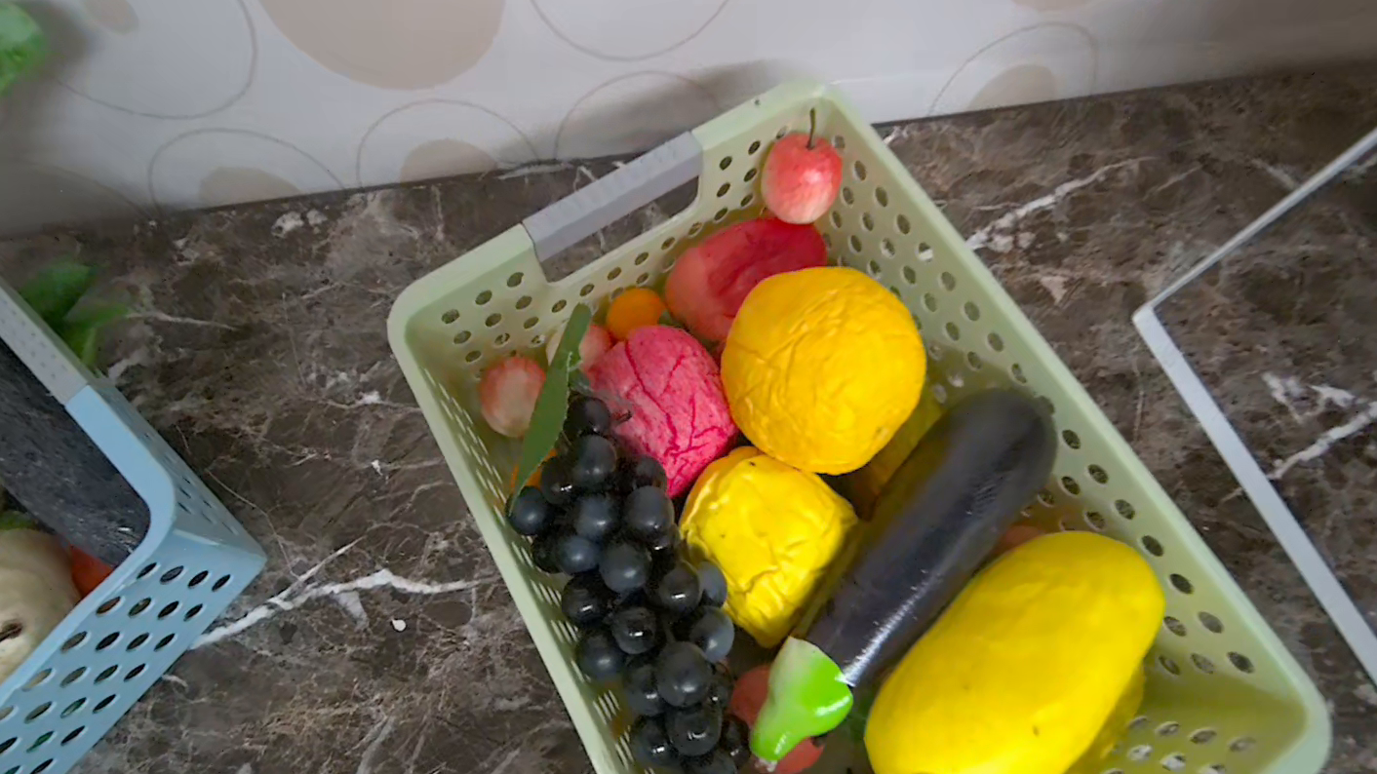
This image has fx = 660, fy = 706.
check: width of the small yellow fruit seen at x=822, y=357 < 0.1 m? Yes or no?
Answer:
yes
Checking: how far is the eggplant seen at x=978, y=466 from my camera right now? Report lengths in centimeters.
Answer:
23.4 cm
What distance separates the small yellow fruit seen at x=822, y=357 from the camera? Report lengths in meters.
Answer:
0.220 m
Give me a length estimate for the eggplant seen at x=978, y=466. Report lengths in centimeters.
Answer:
15.8 cm
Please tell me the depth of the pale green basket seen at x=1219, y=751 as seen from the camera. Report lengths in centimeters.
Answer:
22.6 cm
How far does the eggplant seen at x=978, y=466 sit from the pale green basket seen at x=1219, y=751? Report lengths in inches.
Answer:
4.8 in
